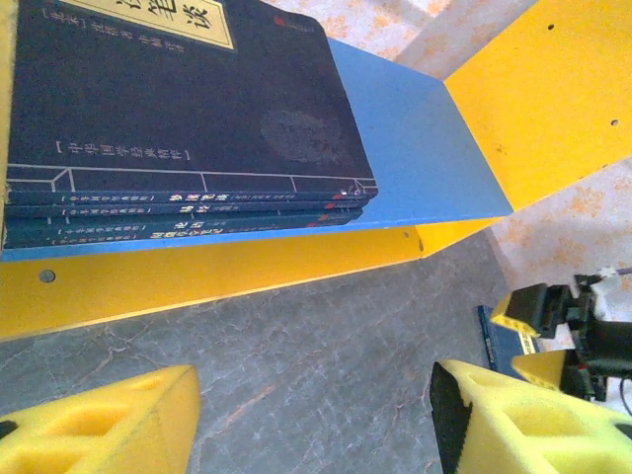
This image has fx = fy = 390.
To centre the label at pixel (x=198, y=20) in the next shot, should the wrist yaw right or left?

Left.

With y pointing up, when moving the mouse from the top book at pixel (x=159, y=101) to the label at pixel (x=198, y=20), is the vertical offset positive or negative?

Positive.

